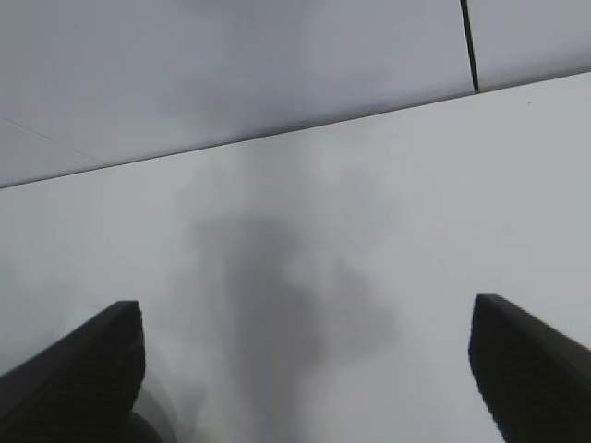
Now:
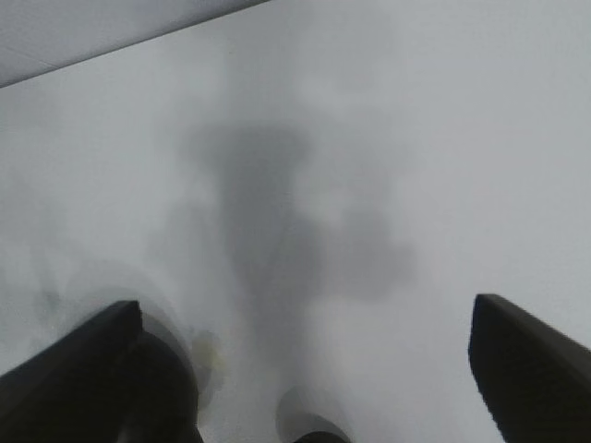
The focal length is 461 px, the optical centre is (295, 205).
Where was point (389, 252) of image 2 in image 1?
[380, 360]
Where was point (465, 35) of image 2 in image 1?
[448, 175]
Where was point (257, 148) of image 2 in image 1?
[265, 254]
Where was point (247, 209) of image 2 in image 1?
[251, 310]
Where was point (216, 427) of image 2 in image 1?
out of view
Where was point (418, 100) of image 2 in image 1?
[408, 225]
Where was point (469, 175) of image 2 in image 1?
[452, 295]
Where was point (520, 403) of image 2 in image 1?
on the gripper
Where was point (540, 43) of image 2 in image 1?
[510, 187]
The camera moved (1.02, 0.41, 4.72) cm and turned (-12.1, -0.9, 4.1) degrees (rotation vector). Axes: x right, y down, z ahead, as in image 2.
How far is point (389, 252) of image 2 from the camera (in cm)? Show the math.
Same point in image 1: (380, 360)
Lens distortion: small
With the camera's turn undone = (380, 360) rotated by (12.1, 0.9, -4.1) degrees = (391, 251)
Disparity in x = 391 - 389 = 2 px, too small to triangulate
Depth: about 32.8 cm
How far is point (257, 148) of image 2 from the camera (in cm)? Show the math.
Same point in image 1: (265, 254)
Lens distortion: small
With the camera's turn undone = (265, 254) rotated by (12.1, 0.9, -4.1) degrees = (272, 158)
Disparity in x = 272 - 257 = 15 px
Pixels from centre = 272 - 295 = -23 px
Depth = (focal length * move right - pixels from centre * move ahead) / disparity = (461 * 1.02 - (-23) * 4.72) / 15 = (470.22 - (-108.56)) / 15 = 578.78 / 15 = 38.6 cm
